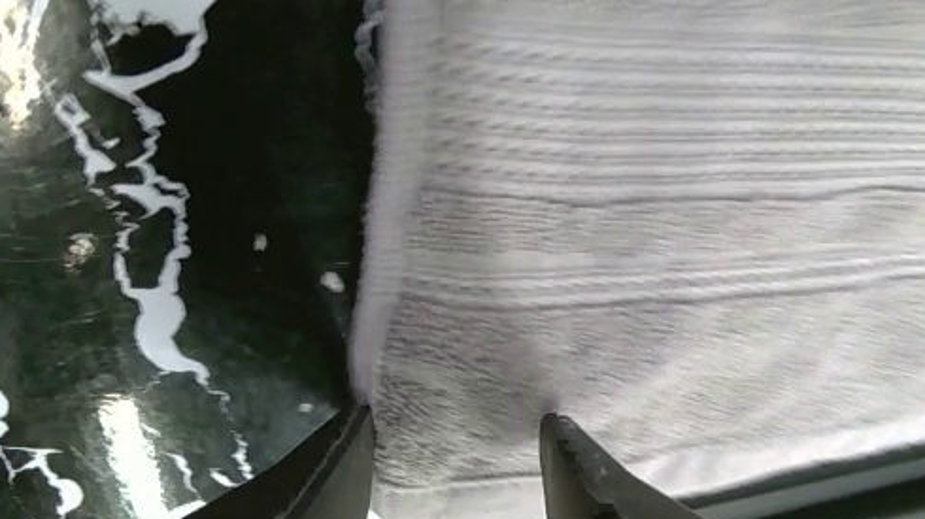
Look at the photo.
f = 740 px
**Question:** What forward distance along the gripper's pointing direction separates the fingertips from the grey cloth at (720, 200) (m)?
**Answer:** 0.032 m

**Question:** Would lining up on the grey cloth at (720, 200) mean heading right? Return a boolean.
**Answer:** true

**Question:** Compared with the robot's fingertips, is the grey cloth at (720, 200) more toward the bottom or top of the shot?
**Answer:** top

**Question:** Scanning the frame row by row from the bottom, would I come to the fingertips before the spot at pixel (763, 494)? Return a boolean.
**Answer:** false

